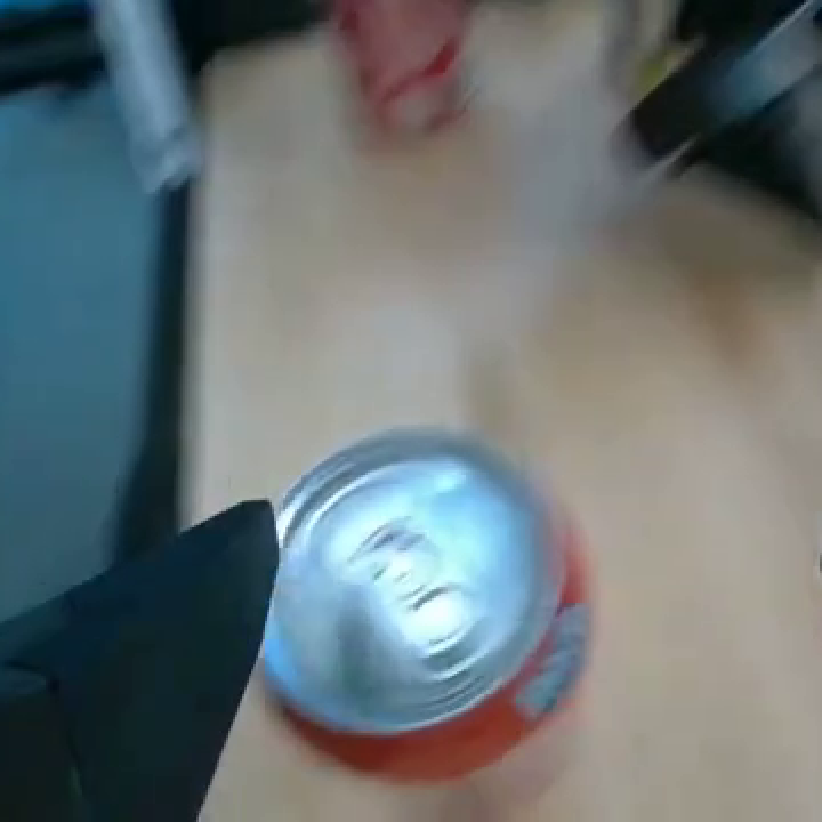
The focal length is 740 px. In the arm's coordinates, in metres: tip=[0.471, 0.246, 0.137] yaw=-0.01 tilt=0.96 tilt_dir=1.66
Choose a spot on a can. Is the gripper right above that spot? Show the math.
Can: pixel (425, 642)
Going straight down, the gripper lands at: (577, 585)
Offset right in the image: about -0.025 m
Offset up in the image: about -0.009 m
Image right, in the arm's axes = (cos(yaw), sin(yaw)) = (cos(-0.01), sin(-0.01)) = (1.000, -0.010)
Image up, in the arm's axes = (-sin(yaw), cos(yaw)) = (0.010, 1.000)
Move = offset right * image right + offset up * image up = -0.025 * (1.000, -0.010) + (-0.009) * (0.010, 1.000) = (-0.025, -0.009) m
Goal = tip + move = (0.471, 0.246) + (-0.025, -0.009) = (0.446, 0.237) m
Length of the move = sqrt((-0.025)^2 + (-0.009)^2) = 0.027 m
Lined up (within 0.02 m)? 0.027 >= 0.02, so no
